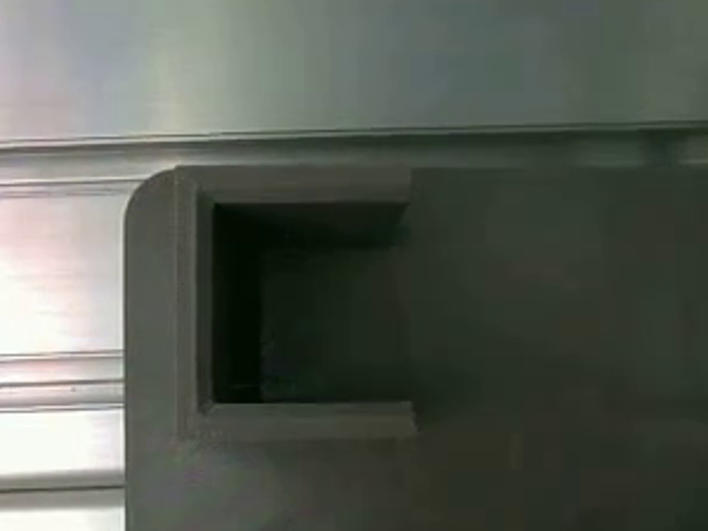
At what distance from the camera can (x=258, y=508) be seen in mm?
162

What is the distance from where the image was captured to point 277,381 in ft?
0.545

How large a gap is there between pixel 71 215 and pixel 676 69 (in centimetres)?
11.7

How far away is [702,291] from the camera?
17.1 cm

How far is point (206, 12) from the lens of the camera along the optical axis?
181 mm

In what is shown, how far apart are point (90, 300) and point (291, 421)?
6.1cm

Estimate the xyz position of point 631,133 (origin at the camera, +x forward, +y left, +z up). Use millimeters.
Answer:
(182, -52, 25)

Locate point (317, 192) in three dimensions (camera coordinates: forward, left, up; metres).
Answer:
(0.134, 0.005, 0.010)

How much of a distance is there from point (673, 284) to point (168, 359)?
92 mm

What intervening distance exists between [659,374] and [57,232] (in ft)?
0.371

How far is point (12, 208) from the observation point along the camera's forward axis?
17.4cm

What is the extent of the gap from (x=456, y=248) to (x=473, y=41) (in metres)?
0.041

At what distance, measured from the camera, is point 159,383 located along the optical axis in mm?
165

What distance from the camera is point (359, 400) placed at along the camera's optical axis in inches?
6.54

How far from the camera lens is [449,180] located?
173mm

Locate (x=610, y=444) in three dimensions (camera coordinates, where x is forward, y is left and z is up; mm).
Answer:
(167, -46, -32)

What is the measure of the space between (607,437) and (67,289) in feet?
0.335

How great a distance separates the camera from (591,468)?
16.6 cm
